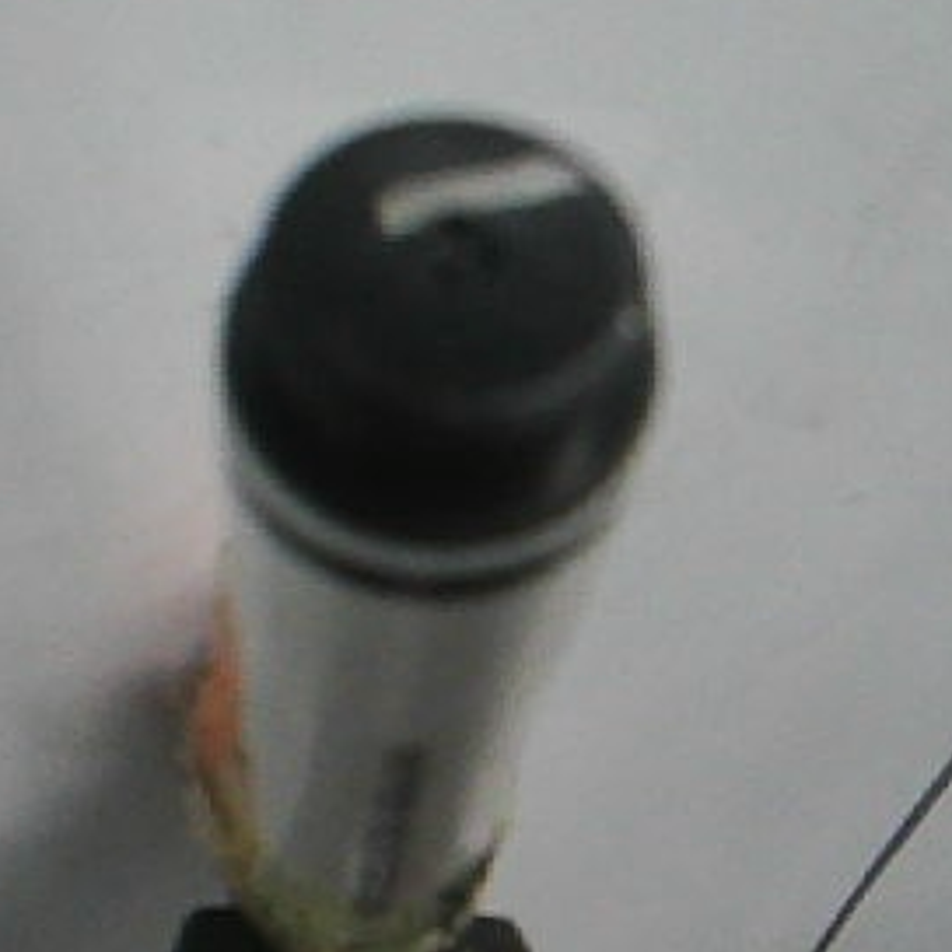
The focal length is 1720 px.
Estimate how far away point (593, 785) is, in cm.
16.6
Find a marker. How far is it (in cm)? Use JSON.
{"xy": [435, 337], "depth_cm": 8.8}
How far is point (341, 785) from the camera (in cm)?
10.5
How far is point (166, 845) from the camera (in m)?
0.145
